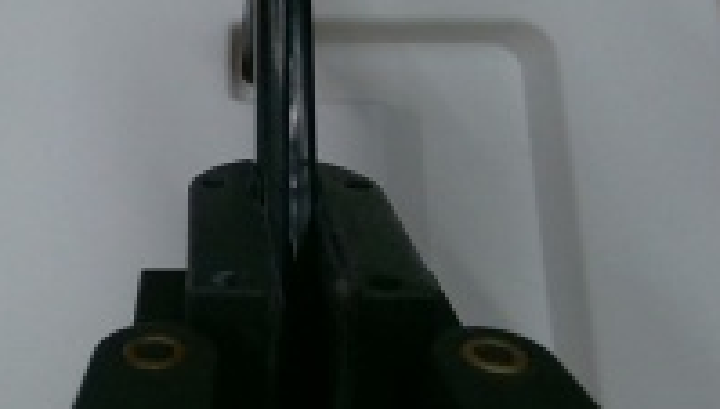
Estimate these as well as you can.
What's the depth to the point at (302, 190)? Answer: 0.095 m
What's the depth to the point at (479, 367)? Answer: 0.072 m
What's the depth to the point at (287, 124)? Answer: 0.096 m
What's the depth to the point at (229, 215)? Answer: 0.092 m
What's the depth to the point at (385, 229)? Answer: 0.089 m
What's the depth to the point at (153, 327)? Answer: 0.073 m
